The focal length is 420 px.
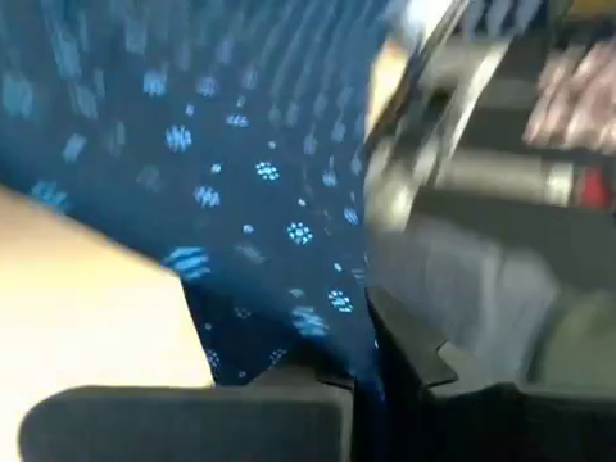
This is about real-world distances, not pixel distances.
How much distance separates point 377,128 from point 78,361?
264mm

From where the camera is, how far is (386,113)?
1.147 feet

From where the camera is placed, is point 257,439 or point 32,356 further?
point 32,356

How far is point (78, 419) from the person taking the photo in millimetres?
35

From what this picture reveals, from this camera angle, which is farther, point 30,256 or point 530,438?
point 30,256

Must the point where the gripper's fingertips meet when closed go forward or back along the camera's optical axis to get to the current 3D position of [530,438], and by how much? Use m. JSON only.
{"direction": "back", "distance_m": 0.074}

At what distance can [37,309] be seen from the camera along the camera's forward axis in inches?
7.10

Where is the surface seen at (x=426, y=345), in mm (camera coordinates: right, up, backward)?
(21, -20, -71)

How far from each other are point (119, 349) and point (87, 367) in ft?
0.05

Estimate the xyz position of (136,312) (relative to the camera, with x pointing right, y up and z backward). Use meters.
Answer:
(-0.087, -0.042, -0.215)

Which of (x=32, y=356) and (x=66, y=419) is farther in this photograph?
(x=32, y=356)

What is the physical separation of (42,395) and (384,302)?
0.17m

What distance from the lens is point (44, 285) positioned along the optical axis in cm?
18.0

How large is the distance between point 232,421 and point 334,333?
0.04 metres

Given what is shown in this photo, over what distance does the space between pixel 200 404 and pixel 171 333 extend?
0.699ft

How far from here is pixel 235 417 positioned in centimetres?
3.5

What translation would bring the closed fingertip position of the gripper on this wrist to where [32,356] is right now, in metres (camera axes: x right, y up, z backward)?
(-0.133, -0.034, -0.073)

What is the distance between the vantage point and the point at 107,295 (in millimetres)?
202

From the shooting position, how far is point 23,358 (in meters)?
0.18

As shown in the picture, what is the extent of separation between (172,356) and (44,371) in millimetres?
65

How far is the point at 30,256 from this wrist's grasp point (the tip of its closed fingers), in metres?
0.14

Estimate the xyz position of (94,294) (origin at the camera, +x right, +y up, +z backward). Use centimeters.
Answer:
(-9.9, -3.0, -19.7)

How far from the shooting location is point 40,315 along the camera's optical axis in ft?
0.60

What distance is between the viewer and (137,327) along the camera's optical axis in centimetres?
21.7
